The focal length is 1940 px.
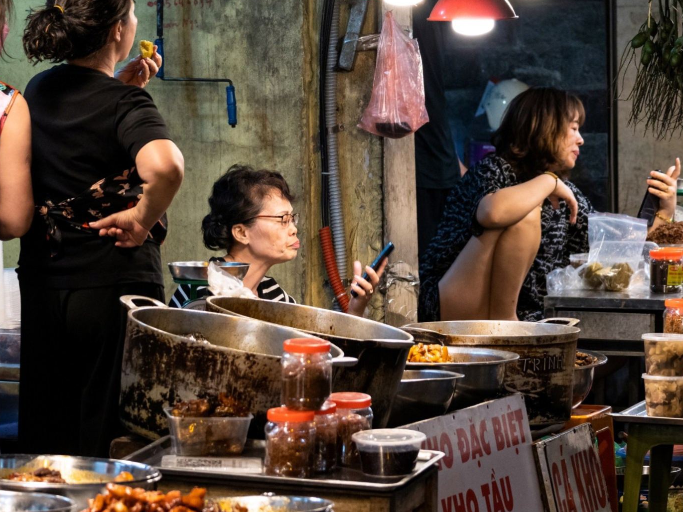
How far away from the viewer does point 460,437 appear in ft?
16.7

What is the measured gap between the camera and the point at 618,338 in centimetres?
843

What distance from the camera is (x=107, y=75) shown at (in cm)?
589

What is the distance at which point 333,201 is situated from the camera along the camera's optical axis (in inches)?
416

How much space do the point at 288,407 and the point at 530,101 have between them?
5871 millimetres

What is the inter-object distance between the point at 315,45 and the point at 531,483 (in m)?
5.43

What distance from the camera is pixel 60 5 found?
5.75 metres

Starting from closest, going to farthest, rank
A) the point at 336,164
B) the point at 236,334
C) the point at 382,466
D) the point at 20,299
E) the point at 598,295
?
1. the point at 382,466
2. the point at 236,334
3. the point at 20,299
4. the point at 598,295
5. the point at 336,164

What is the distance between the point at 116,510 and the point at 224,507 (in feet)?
1.42

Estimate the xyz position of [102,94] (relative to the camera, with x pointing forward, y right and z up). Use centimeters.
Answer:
(572, -70, 48)

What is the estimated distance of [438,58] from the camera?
11902 millimetres

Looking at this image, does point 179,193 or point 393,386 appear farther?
point 179,193

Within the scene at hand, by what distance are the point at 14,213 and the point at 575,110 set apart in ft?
14.7

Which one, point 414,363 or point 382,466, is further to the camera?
point 414,363

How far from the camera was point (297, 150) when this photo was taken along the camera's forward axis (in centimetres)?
1066

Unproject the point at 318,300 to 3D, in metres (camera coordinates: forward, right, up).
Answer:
(10.73, -0.13, -0.25)

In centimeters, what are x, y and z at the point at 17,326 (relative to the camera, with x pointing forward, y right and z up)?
(749, -125, -27)

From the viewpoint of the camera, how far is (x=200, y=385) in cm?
408

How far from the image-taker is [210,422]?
393cm

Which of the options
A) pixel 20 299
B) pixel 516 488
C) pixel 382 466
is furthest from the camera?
pixel 20 299

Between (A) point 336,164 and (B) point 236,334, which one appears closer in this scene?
(B) point 236,334

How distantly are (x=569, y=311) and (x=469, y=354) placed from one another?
3.17 m

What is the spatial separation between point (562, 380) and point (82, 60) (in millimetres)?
1723
